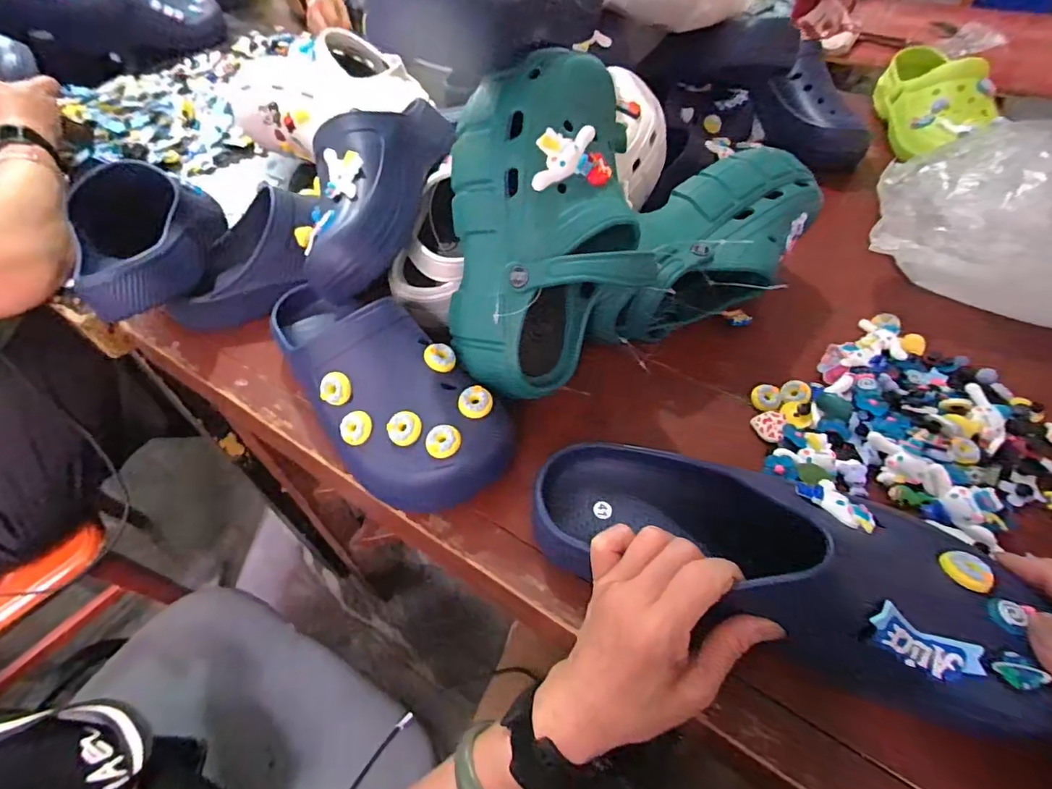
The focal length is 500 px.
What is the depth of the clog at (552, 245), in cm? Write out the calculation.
Edge pixels: (547, 47), (543, 397)
True size ~ 26.6 cm
Size in the image = sqrt((547 - 543)**2 + (397 - 47)**2) = 350 px
Distance from the camera = focal length * true size / size in the image = 500 * 26.6 / 350 = 38.0 cm
